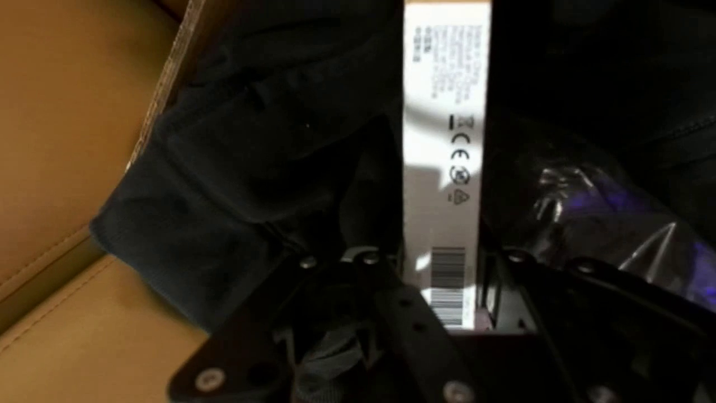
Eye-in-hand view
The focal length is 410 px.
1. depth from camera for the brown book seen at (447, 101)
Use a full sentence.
The depth of the brown book seen at (447, 101) is 122 mm.
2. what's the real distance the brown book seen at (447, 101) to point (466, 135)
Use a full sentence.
The straight-line distance between the brown book seen at (447, 101) and point (466, 135) is 12 mm.
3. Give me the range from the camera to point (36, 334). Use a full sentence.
The distance from the camera to point (36, 334) is 212 mm.
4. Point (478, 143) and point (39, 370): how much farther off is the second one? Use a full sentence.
The extra depth of point (39, 370) over point (478, 143) is 79 mm.
